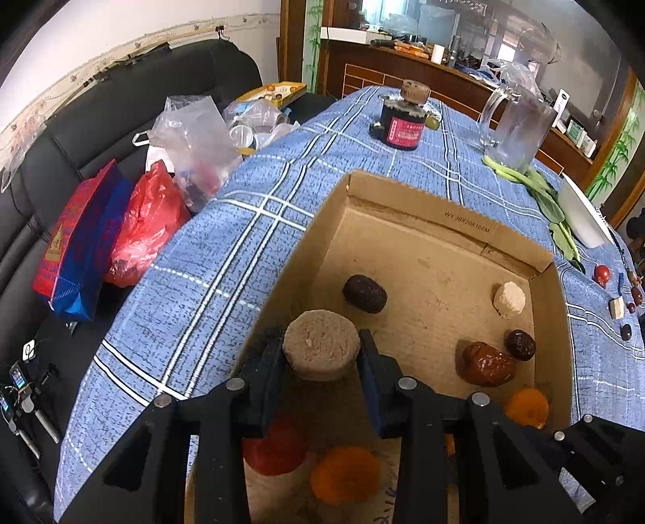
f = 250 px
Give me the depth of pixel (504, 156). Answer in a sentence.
Measured from the camera, pixel (504, 156) is 0.277 m away.

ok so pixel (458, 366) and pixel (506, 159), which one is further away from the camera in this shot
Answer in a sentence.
Comparing pixel (506, 159) and pixel (458, 366), the more distant object is pixel (506, 159).

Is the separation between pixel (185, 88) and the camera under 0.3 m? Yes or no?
No

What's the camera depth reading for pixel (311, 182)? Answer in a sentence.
Looking through the camera, pixel (311, 182) is about 0.206 m away.

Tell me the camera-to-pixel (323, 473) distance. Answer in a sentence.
Pixel (323, 473) has a depth from the camera of 0.082 m.

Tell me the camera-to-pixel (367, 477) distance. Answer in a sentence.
The estimated depth of pixel (367, 477) from the camera is 0.081 m.

